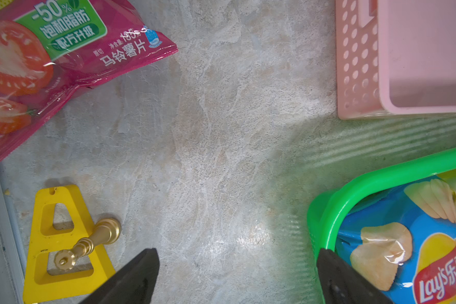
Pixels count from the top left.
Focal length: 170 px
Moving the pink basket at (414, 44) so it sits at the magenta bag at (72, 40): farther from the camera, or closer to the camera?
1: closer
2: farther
1
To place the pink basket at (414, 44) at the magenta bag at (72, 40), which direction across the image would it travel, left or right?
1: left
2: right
1
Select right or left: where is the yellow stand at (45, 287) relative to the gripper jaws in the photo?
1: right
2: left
2
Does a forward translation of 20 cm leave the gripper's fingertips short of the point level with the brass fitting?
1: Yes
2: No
2
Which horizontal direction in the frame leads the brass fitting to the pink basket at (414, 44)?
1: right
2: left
1
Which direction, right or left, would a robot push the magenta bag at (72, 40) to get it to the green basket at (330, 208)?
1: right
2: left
1
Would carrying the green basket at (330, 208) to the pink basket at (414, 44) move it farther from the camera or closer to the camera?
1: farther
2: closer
1
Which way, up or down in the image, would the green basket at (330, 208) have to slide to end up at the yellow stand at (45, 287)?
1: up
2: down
2
